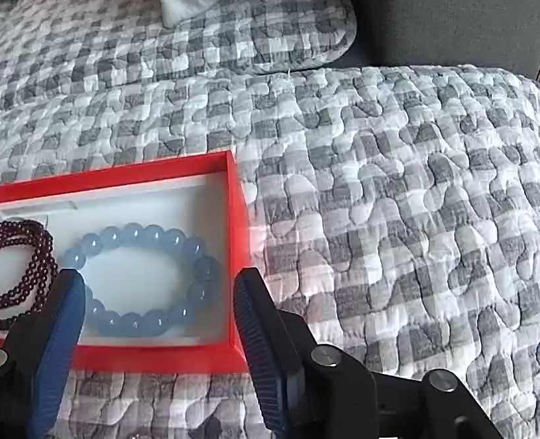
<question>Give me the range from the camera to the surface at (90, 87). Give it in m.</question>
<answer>Approximately 0.356 m.</answer>
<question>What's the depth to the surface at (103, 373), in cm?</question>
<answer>The camera is 19.6 cm from the surface at (103, 373).</answer>
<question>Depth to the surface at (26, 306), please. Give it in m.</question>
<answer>Looks like 0.178 m.</answer>
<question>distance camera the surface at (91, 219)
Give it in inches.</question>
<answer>It's roughly 8.0 in from the lens.</answer>
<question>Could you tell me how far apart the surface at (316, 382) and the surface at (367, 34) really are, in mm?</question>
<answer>About 335 mm apart.</answer>
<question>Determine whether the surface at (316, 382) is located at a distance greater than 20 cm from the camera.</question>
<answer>No</answer>
